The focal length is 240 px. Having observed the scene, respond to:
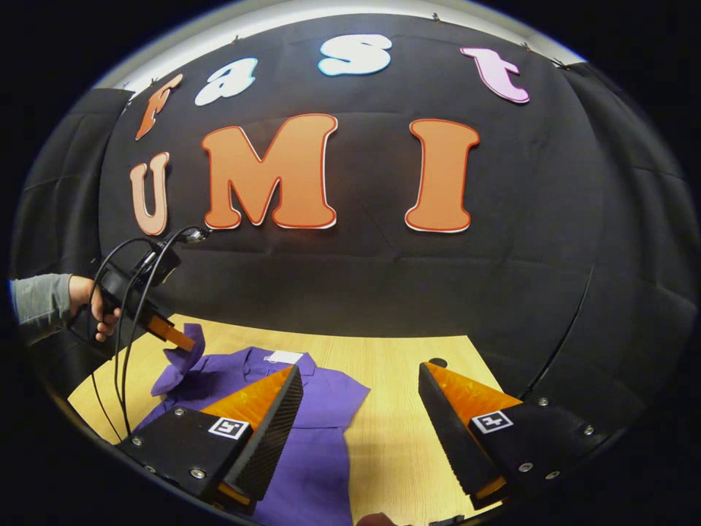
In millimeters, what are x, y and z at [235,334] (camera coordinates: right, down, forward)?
(-367, 257, 651)

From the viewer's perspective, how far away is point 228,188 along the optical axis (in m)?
0.475

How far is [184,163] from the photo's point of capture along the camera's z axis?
1.461 ft

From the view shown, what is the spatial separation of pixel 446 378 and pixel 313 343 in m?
0.590

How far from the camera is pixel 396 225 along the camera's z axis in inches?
19.97

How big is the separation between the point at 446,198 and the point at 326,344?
0.545 metres

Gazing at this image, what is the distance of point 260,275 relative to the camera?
23.29 inches

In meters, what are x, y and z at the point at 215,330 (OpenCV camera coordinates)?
(-0.451, 0.252, 0.660)

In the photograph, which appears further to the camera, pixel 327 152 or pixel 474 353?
pixel 474 353

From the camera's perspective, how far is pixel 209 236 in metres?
0.537

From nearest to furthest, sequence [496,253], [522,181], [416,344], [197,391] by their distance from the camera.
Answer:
[197,391] → [522,181] → [496,253] → [416,344]

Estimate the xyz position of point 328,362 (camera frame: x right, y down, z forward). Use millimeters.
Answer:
(-56, 292, 557)

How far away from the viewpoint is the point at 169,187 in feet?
1.555

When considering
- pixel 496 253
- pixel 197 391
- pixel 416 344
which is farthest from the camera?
pixel 416 344

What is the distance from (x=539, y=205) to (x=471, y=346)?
50.3cm

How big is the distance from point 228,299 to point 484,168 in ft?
2.626

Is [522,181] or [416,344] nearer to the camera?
[522,181]

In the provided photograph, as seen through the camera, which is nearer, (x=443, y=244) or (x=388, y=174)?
(x=388, y=174)

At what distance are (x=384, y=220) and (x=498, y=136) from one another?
1.207ft

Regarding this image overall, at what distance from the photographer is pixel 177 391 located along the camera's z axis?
333 millimetres

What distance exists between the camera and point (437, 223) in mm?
497

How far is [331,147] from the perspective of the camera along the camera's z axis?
17.06 inches

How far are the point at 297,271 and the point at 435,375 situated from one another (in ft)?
1.634
